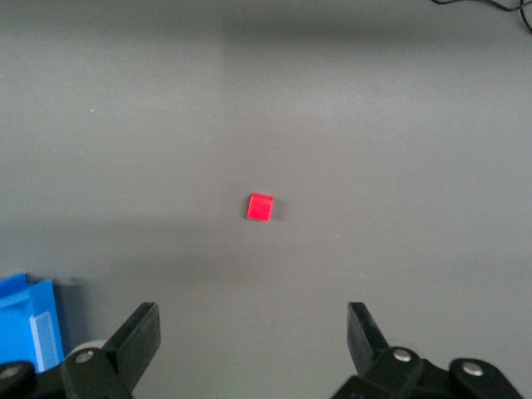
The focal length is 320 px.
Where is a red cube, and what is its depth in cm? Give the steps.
Location: (261, 204)
Edges: (258, 220), (263, 194)
Size in pixels = sqrt((263 - 258)^2 + (220 - 194)^2) = 26 px
Physical size: about 4.5 cm
Distance = focal length * physical size / size in pixels = 320 * 4.5 / 26 = 55.4 cm
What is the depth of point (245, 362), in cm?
61.3
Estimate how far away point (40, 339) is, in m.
0.505
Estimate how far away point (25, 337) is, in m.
0.539
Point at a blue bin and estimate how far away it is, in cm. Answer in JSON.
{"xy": [30, 336], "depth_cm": 53.8}
